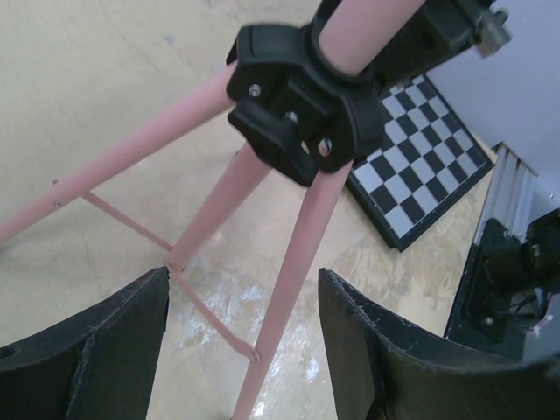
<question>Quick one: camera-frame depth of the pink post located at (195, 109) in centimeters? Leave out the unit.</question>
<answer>15.0</answer>
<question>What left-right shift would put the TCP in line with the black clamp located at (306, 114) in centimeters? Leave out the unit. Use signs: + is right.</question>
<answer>2.3</answer>
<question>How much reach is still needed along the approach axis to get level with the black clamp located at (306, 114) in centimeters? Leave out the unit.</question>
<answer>2.9</answer>
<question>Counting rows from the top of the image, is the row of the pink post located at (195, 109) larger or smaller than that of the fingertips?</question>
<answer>smaller</answer>
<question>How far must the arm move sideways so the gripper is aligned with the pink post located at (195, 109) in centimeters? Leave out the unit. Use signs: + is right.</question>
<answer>-1.8</answer>
